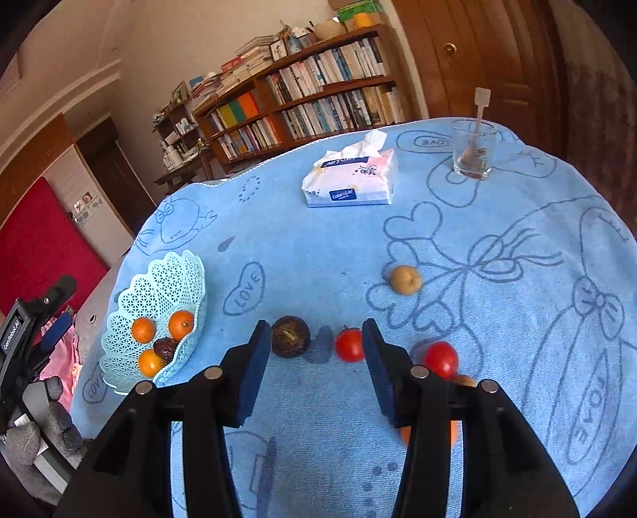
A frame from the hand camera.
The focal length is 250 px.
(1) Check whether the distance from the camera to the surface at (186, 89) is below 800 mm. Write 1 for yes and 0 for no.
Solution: 0
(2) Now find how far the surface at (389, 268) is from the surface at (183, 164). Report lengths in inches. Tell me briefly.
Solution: Measured point to point, the surface at (183, 164) and the surface at (389, 268) are 91.4 in apart.
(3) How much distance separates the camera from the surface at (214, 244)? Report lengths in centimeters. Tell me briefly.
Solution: Relative to the camera, the surface at (214, 244) sits at a depth of 40.0 cm.
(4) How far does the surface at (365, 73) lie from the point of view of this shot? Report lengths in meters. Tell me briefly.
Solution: The surface at (365, 73) has a depth from the camera of 0.914 m.
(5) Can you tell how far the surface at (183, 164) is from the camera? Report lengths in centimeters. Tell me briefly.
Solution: The distance between the lens and the surface at (183, 164) is 191.8 cm.
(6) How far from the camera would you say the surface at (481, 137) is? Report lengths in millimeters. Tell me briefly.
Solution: The surface at (481, 137) has a depth from the camera of 239 mm.
